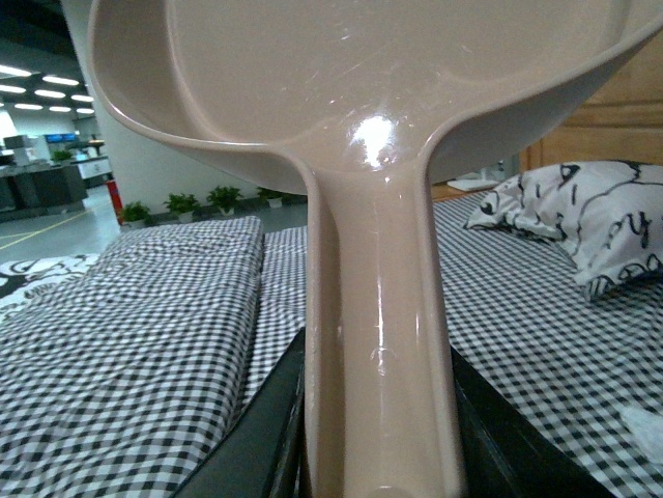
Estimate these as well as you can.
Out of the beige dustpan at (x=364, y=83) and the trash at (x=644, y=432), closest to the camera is the trash.
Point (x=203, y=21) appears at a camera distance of 19.7 cm.
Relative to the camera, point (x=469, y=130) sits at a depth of 9.6 cm.
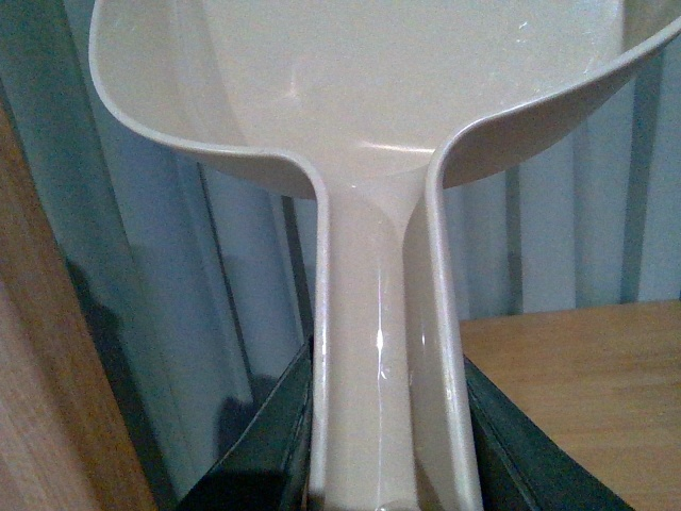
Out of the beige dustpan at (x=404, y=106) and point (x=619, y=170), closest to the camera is the beige dustpan at (x=404, y=106).
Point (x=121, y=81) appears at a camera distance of 15.7 cm.
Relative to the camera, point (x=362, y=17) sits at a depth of 18.7 cm.
